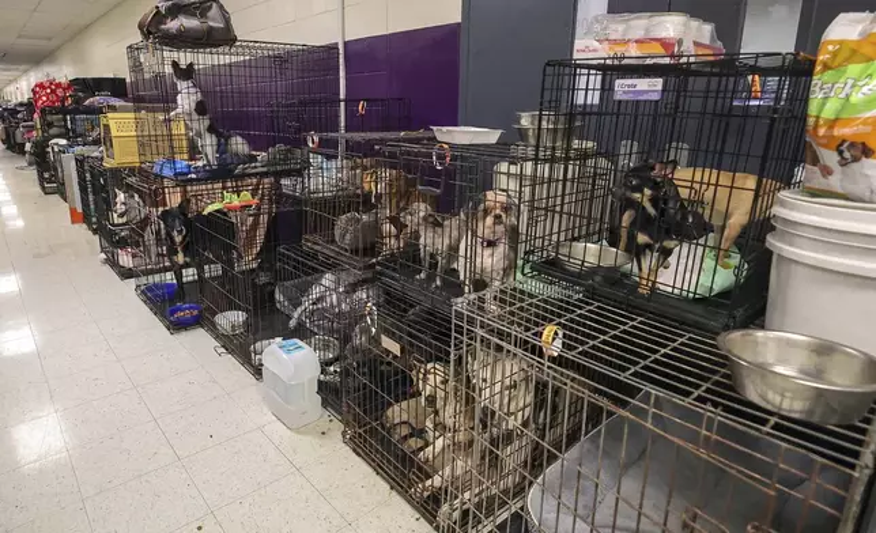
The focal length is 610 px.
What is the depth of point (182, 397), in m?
2.128
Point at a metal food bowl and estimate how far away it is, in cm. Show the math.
Location: (591, 256)
Endpoints: (557, 252), (631, 259)
Apparent size = √((631 - 557)² + (259 - 252)²) = 74 px
Actual size ≈ 18.5 cm
Depth = focal length × actual size / apparent size = 610 × 18.5 / 74 = 152.5 cm
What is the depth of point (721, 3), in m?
1.572
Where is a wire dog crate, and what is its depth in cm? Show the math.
Location: (668, 178)
Endpoints: (565, 279), (790, 56)
Apparent size = √((790 - 565)² + (279 - 56)²) = 317 px
Actual size ≈ 74.3 cm
Depth = focal length × actual size / apparent size = 610 × 74.3 / 317 = 143.0 cm
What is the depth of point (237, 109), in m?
3.629
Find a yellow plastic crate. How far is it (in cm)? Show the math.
Location: (142, 139)
Endpoints: (101, 139), (188, 139)
Apparent size = 188 - 101 = 87 px
Actual size ≈ 44.4 cm
Depth = focal length × actual size / apparent size = 610 × 44.4 / 87 = 311.3 cm
